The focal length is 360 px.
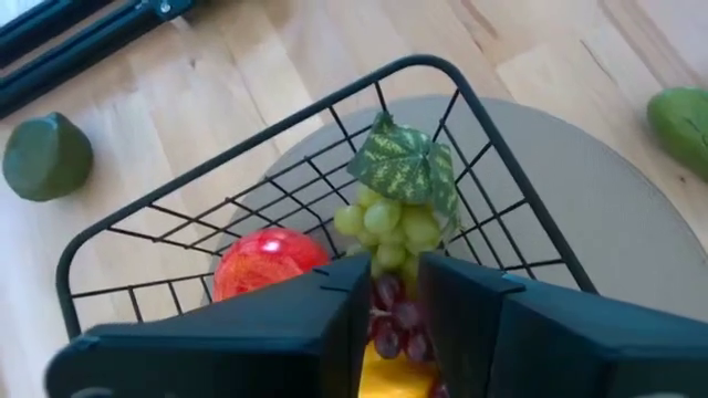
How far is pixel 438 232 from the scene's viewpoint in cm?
20.0

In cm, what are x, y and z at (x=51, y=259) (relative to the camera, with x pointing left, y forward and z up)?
(28.9, 33.5, -5.4)

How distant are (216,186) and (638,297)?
0.334 m

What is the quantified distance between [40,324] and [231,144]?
0.243 meters

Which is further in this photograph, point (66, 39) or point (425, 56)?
point (66, 39)

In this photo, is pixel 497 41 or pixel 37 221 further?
pixel 37 221

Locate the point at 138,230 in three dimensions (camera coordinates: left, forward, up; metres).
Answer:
(0.198, 0.323, -0.025)

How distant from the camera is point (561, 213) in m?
0.257

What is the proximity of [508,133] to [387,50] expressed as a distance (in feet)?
0.402

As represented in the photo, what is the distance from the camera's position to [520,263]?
0.836ft

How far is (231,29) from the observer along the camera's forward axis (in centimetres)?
33.8

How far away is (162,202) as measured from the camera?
0.324 metres

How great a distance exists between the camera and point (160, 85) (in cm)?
34.4

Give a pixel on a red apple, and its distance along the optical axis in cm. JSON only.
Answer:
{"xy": [269, 260], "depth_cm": 22.0}

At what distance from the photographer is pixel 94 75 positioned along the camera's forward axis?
14.21 inches

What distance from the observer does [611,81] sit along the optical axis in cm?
26.8

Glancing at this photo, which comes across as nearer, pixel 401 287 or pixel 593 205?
pixel 401 287

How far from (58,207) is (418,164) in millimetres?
358
